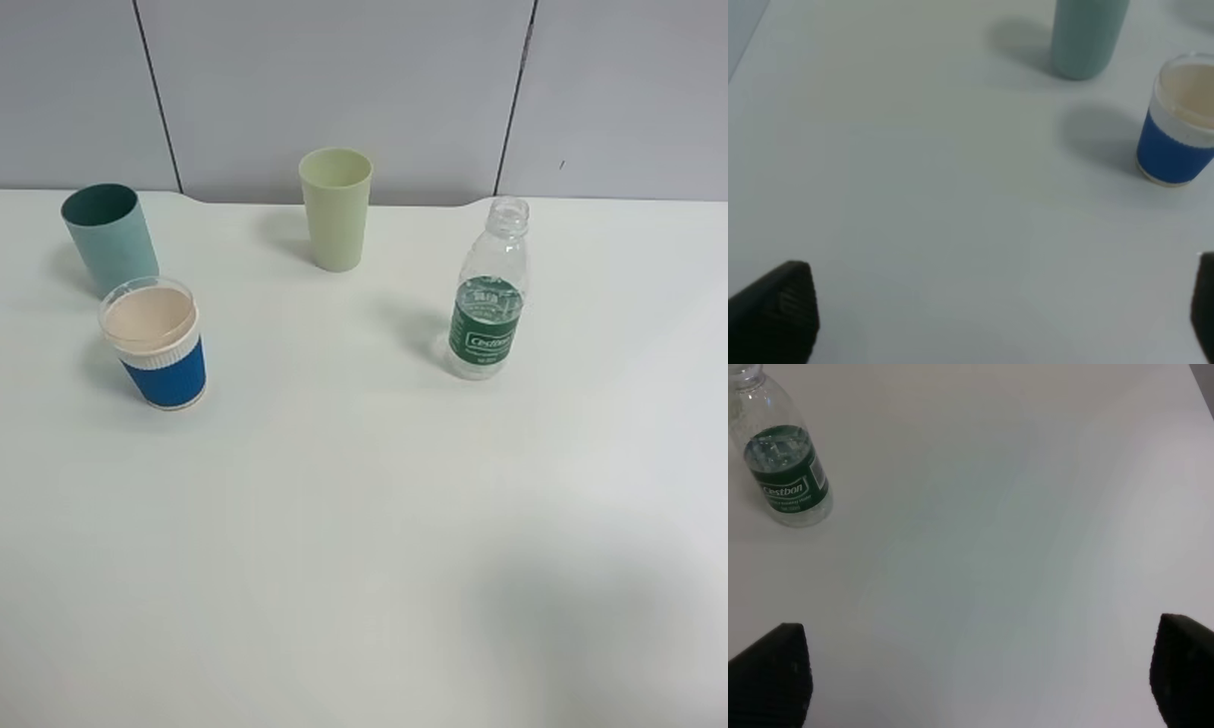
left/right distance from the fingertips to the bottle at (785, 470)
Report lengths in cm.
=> 13.9 left
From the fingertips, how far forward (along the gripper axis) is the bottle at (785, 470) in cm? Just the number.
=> 26.0
